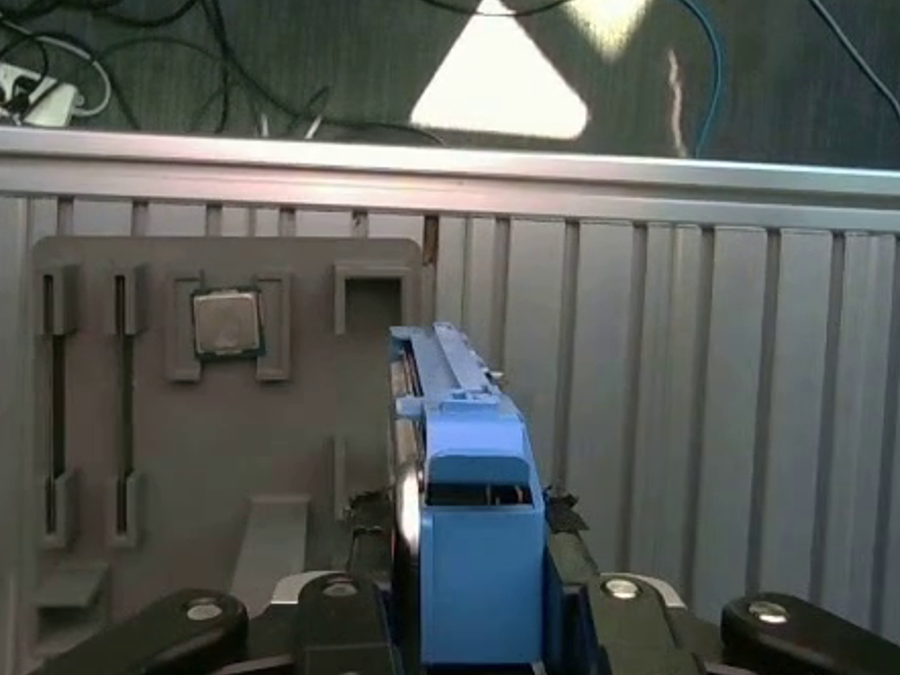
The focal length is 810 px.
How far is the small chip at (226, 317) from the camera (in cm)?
42.9
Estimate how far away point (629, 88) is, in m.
1.288
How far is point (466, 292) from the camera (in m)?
0.451
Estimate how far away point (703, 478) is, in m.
0.464
